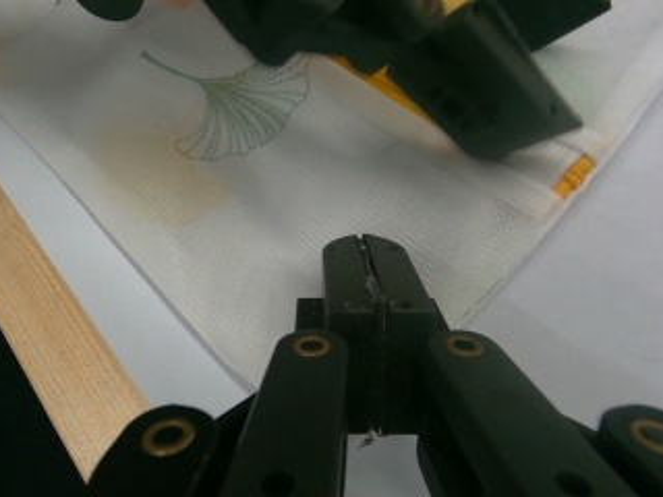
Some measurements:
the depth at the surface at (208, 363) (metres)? 0.113 m.
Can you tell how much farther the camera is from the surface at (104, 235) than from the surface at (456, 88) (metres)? 0.030 m.
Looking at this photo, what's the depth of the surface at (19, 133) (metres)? 0.159 m.
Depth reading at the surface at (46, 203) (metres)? 0.144 m.
